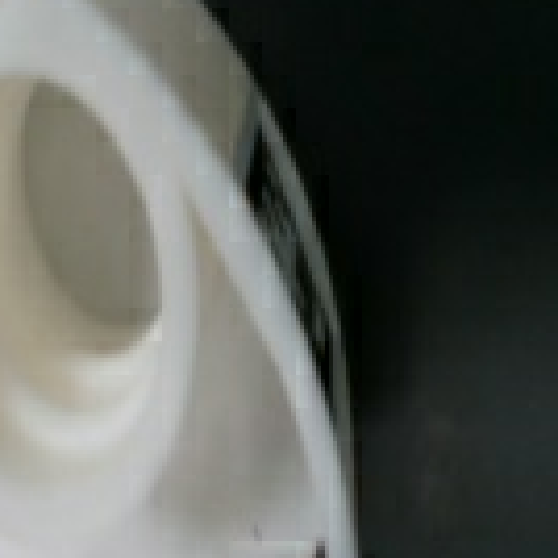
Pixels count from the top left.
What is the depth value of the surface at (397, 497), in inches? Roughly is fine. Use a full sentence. The surface at (397, 497) sits 4 in from the camera.
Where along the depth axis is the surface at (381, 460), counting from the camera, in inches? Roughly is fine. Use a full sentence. Seen from the camera, the surface at (381, 460) lies at a depth of 4 in.
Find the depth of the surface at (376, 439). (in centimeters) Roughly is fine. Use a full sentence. From the viewpoint of this photo, the surface at (376, 439) is 10 cm away.
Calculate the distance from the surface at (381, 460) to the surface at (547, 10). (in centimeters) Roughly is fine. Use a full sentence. The actual distance between the surface at (381, 460) and the surface at (547, 10) is close to 4 cm.
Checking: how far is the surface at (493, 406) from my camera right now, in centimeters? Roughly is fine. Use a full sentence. Along the camera's viewing axis, the surface at (493, 406) is 10 cm out.
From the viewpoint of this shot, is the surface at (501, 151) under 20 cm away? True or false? true
